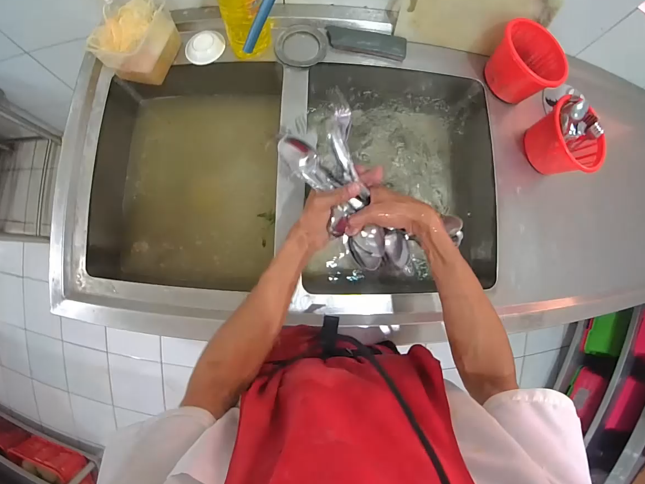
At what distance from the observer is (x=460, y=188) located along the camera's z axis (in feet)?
2.592

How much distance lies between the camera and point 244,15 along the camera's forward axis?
45.2 cm

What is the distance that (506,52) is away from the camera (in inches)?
20.45

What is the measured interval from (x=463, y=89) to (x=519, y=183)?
0.289 m

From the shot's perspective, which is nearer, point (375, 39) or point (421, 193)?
point (375, 39)

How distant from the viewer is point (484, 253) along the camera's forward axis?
0.687m

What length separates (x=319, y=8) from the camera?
0.615 m

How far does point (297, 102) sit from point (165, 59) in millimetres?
289

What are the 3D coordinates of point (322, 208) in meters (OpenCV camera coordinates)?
(0.001, -0.047, 0.474)

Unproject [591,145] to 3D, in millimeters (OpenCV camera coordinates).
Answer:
(578, -185, 535)

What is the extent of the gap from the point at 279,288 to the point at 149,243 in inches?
17.88

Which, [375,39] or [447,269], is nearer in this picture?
[447,269]

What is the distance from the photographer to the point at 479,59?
2.108 feet

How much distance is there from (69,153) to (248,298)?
1.678ft

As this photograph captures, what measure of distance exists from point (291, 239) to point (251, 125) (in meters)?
0.417

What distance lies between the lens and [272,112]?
76.9 cm

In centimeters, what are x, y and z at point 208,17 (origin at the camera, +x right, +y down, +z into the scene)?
(-24.9, -48.9, 59.6)

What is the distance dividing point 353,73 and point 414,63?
0.140m

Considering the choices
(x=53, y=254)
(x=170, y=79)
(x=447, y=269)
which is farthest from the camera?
(x=170, y=79)

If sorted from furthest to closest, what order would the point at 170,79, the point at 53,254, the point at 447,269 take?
the point at 170,79 > the point at 53,254 > the point at 447,269

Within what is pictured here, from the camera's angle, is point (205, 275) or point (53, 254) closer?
point (53, 254)

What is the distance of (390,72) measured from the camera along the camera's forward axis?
0.712m

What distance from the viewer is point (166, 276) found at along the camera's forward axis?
0.731 metres
